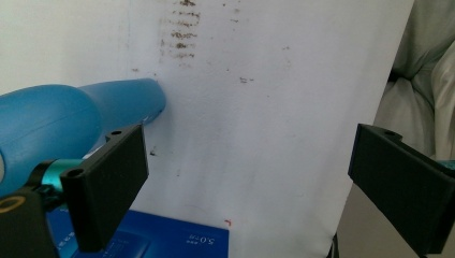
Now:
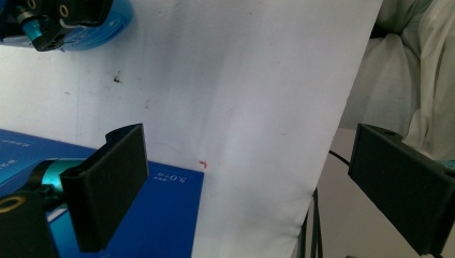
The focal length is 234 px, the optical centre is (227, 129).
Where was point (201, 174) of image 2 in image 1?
[226, 232]
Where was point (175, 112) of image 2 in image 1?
[203, 179]
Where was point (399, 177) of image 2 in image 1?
on the gripper
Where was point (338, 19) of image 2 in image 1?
[348, 97]
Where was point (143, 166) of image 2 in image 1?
on the gripper
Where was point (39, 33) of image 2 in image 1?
moved
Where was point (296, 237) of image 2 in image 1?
out of view
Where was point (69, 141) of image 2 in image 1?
hidden
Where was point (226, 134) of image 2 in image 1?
[249, 197]
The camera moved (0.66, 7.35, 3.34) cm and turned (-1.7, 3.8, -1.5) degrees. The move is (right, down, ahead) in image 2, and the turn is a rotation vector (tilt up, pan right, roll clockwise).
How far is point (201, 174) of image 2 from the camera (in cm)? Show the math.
In image 1: (226, 232)
Lens distortion: small
Without the rotation = (226, 232) rotated by (1.7, -3.8, 1.5) degrees = (208, 224)
Shift in y = 224 - 174 = 50 px
Pixels from centre = 224 - 129 = 95 px
Depth = (focal length · move down - pixels from centre · move ahead) / shift = (234 · 7.35 - 95 · 3.34) / 50 = (1719.9 - 317.3) / 50 = 1402.6 / 50 = 28.1 cm
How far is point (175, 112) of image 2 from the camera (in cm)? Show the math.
In image 1: (203, 179)
Lens distortion: small
Without the rotation = (203, 179) rotated by (1.7, -3.8, 1.5) degrees = (186, 171)
Shift in y = 171 - 112 = 59 px
Pixels from centre = 171 - 129 = 42 px
Depth = (focal length · move down - pixels from centre · move ahead) / shift = (234 · 7.35 - 42 · 3.34) / 59 = (1719.9 - 140.28) / 59 = 1579.62 / 59 = 26.8 cm
